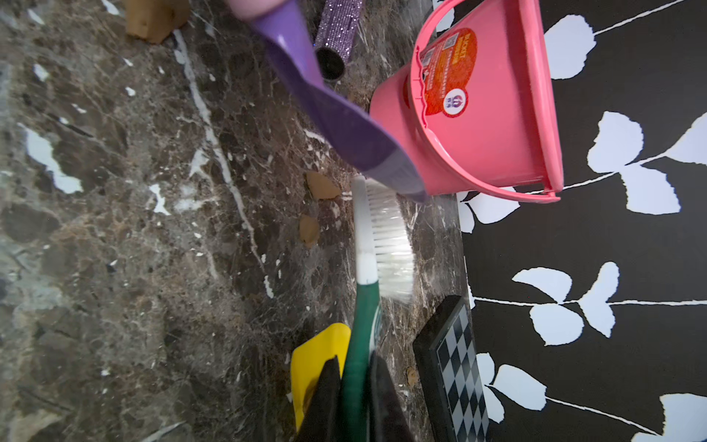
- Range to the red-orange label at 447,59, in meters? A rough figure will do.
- Around 0.24 m
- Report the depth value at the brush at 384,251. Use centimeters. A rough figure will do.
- Around 12 cm
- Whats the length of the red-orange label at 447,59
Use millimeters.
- Around 72 mm
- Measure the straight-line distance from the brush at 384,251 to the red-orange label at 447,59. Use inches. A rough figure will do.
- Around 8 in
